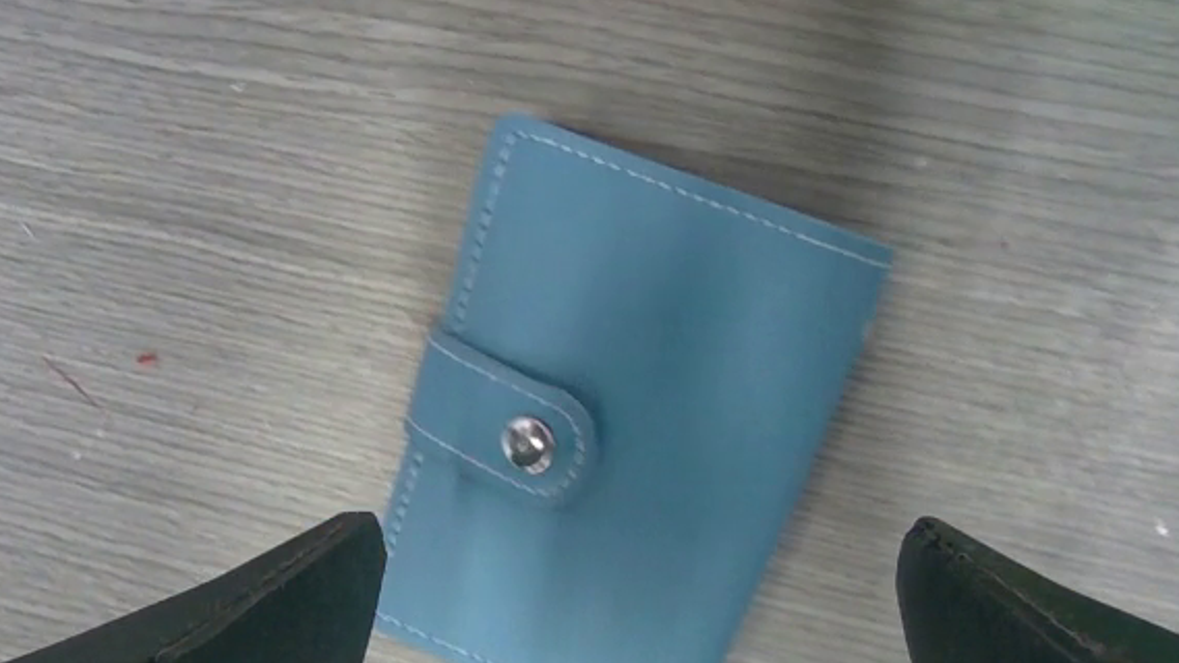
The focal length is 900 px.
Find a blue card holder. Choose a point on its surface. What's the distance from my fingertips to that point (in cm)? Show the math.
Where the fingertips would meet: at (631, 538), depth ≈ 14.9 cm
Blue card holder: at (645, 340), depth ≈ 15.7 cm
Ahead = object depth - fingertip depth = 15.7 - 14.9 = 0.8 cm
Right of the fingertips ≈ 0.2 cm
Down from the fingertips ≈ -3.4 cm
Distance = sqrt(ahead^2 + right^2 + down^2) = sqrt(0.8^2 + 0.2^2 + (-3.4)^2) = 3.5 cm
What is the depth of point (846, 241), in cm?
15.2
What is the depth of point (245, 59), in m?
0.181
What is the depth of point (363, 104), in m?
0.180
